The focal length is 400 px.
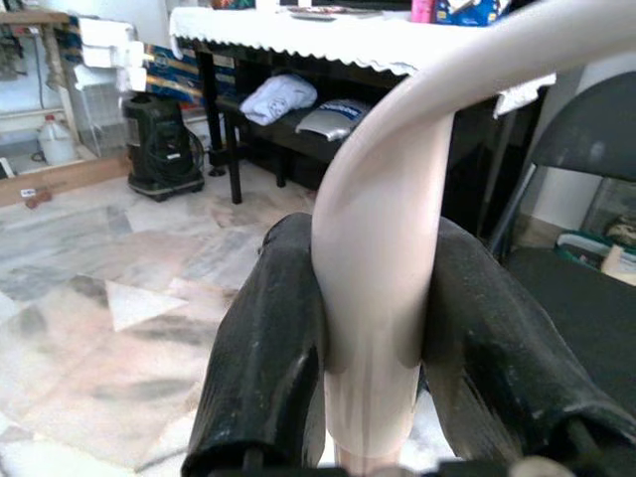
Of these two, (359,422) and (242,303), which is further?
(359,422)

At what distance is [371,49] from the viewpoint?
101.0 centimetres

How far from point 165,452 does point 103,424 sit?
0.155 m

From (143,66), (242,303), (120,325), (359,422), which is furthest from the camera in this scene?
(143,66)

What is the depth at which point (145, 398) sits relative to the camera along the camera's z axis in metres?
0.879

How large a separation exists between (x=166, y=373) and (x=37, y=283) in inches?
22.51

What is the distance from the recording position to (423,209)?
0.062 metres

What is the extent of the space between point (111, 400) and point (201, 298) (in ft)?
1.144

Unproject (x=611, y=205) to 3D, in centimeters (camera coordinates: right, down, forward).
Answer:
(87.4, -6.6, 119.9)

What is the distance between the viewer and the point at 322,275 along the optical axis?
7.0cm

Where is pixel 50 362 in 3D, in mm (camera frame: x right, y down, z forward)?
(-646, 323, 950)

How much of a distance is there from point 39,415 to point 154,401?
0.769 feet

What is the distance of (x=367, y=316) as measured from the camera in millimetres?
69

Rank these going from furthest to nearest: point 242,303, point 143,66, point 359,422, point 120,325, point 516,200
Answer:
1. point 143,66
2. point 120,325
3. point 516,200
4. point 359,422
5. point 242,303

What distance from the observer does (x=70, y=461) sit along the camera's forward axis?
2.534 ft

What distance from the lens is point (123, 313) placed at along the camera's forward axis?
1090 mm

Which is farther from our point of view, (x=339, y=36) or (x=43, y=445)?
(x=339, y=36)

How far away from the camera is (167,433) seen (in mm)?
817

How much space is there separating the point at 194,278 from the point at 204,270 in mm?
45

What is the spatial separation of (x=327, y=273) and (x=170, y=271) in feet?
4.197

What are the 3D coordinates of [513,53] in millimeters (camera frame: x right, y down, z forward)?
(27, -25, 56)

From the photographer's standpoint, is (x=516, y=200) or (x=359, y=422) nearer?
(x=359, y=422)

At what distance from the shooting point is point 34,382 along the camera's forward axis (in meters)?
0.908
